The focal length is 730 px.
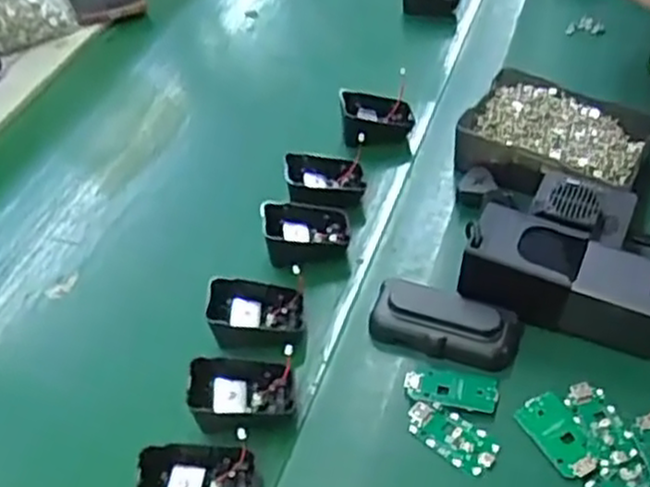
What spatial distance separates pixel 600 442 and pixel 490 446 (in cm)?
7.4

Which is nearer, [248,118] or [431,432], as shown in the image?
[431,432]

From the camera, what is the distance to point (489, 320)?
1.691 feet

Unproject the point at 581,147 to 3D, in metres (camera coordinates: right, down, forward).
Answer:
(0.228, -0.084, 0.628)

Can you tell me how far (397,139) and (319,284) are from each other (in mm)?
182

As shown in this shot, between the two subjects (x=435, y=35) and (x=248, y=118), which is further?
(x=248, y=118)

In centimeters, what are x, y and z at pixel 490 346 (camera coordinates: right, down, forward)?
(12.0, 7.4, 50.5)

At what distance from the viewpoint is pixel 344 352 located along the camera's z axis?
529mm

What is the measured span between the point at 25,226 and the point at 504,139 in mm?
419

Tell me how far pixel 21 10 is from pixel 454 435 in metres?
0.67

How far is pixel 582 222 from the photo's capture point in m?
0.53

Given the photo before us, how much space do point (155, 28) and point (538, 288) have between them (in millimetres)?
630

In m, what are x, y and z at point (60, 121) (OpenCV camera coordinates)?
(-0.281, -0.129, 0.893)

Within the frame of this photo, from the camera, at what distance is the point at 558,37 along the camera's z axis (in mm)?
829

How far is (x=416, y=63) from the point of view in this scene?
935 millimetres

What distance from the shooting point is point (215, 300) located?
55.1cm

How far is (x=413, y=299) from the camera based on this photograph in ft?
1.74

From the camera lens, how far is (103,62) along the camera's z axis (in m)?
0.93

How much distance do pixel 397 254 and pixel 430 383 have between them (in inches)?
5.09

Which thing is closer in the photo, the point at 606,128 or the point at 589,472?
the point at 589,472

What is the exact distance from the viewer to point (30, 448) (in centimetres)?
75.9

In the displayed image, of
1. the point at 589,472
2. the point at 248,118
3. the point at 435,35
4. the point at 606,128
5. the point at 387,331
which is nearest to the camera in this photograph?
the point at 589,472

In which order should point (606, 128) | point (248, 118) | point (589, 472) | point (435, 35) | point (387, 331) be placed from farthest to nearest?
point (248, 118)
point (435, 35)
point (606, 128)
point (387, 331)
point (589, 472)
